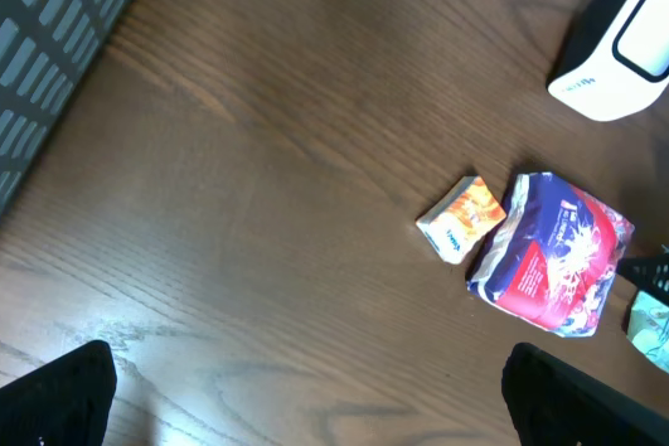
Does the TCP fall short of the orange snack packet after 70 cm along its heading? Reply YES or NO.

NO

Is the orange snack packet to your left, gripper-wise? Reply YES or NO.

NO

